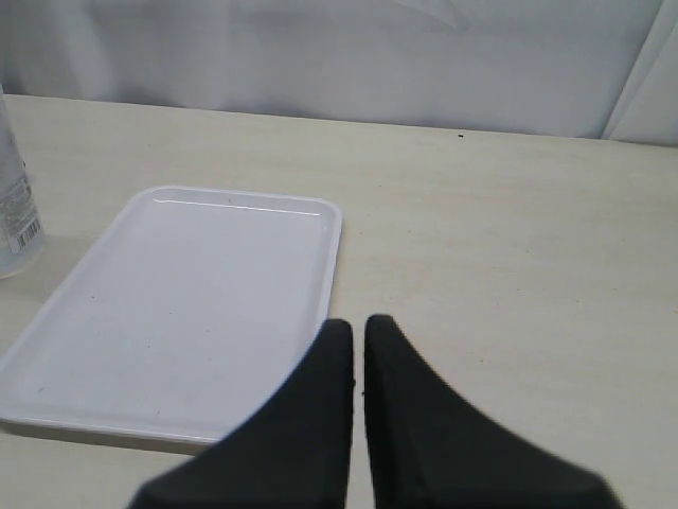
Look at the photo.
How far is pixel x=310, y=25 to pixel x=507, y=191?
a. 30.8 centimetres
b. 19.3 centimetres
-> a
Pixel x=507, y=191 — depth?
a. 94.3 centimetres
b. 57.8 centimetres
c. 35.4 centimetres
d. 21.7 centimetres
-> b
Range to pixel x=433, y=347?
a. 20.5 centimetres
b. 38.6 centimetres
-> b
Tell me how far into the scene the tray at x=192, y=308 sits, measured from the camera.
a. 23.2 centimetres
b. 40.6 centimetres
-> b
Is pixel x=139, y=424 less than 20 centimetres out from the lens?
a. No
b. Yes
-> a
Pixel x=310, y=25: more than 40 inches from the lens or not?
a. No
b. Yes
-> a
